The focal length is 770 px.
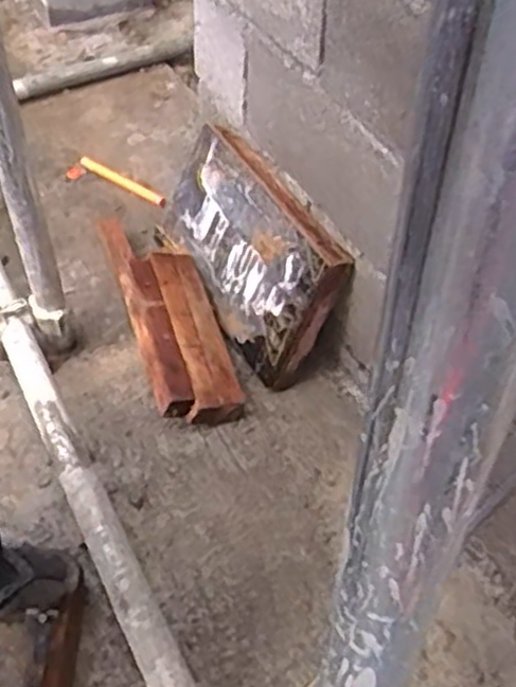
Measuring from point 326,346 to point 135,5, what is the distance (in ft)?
4.51

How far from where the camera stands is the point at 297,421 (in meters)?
1.24

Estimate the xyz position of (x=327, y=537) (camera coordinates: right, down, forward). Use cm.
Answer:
(9.7, 26.7, 111.2)

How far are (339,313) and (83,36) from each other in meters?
1.25

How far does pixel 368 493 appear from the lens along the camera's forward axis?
0.937 feet

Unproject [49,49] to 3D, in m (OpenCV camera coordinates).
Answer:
(-0.553, -0.777, 1.964)

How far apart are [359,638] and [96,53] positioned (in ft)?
6.13

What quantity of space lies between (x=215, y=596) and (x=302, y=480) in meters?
0.21

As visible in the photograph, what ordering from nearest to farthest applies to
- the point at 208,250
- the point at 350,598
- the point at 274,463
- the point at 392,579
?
1. the point at 392,579
2. the point at 350,598
3. the point at 274,463
4. the point at 208,250

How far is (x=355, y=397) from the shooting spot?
125.7 cm

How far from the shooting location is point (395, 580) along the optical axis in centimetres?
31.3

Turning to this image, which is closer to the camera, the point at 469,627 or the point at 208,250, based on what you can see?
the point at 469,627

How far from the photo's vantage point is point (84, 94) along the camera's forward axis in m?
1.86

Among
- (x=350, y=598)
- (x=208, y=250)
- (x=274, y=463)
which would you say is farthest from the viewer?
(x=208, y=250)

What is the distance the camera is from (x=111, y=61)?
1886 millimetres

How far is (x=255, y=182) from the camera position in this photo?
1.24 meters

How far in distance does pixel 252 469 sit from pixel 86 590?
11.16 inches

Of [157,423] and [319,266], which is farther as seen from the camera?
[157,423]

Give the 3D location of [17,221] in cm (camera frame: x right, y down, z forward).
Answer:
(-34.2, -17.3, 108.3)

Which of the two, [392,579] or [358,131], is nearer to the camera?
[392,579]

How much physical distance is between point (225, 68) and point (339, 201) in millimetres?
362

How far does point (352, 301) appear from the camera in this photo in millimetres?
1188

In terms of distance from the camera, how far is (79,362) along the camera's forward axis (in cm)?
132.3
